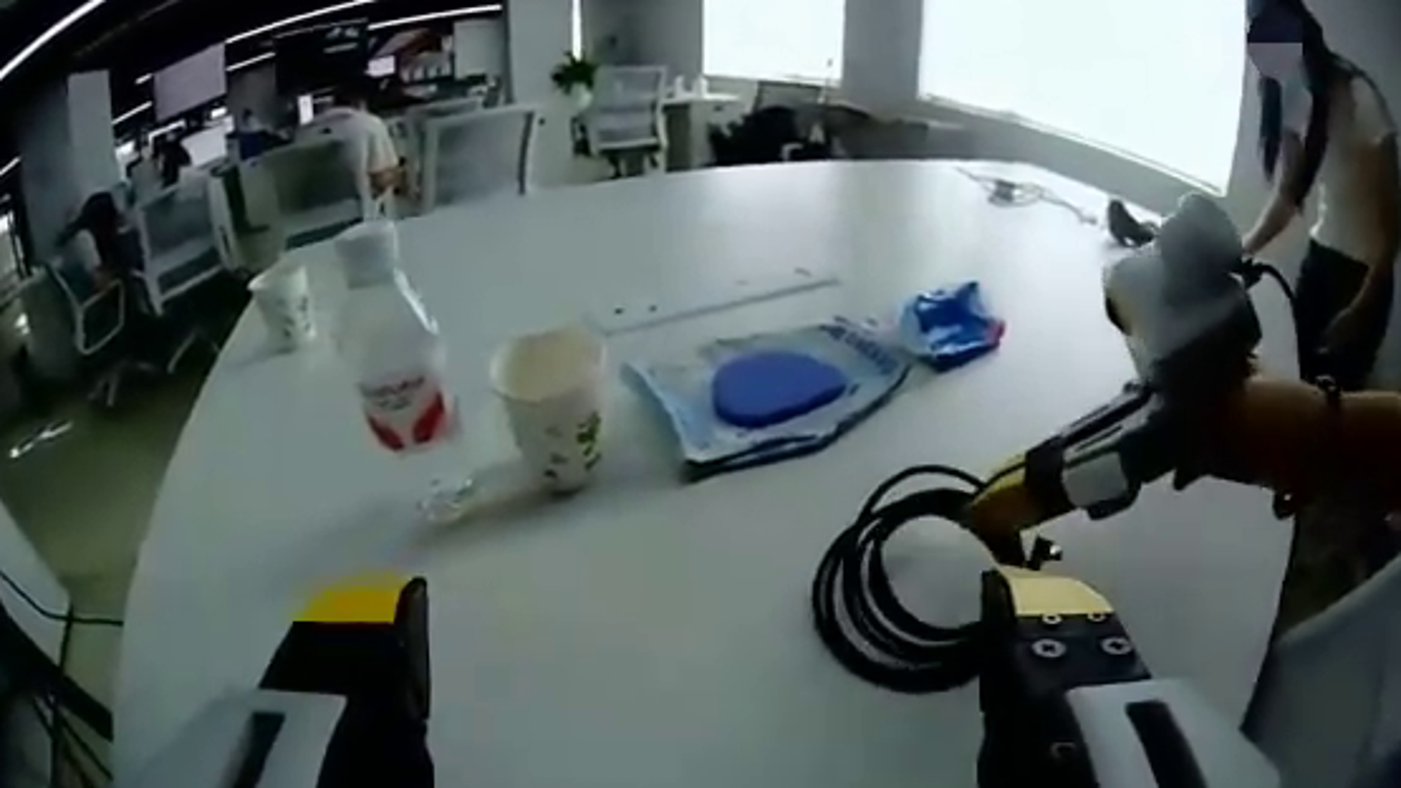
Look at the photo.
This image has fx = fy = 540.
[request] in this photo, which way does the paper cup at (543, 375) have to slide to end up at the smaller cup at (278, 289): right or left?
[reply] Left.
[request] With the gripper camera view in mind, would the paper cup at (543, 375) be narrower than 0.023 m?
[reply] Nope.
